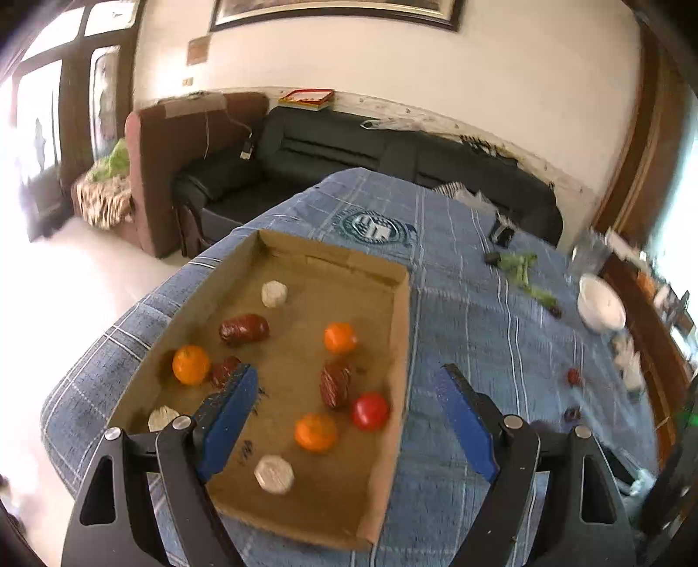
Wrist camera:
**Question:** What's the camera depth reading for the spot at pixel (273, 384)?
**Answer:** About 21.7 cm from the camera.

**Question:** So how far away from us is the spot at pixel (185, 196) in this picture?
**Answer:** 115.8 cm or so.

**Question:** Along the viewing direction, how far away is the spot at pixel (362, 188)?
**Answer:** Around 58.9 cm.

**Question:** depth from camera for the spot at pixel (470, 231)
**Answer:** 54.6 cm.

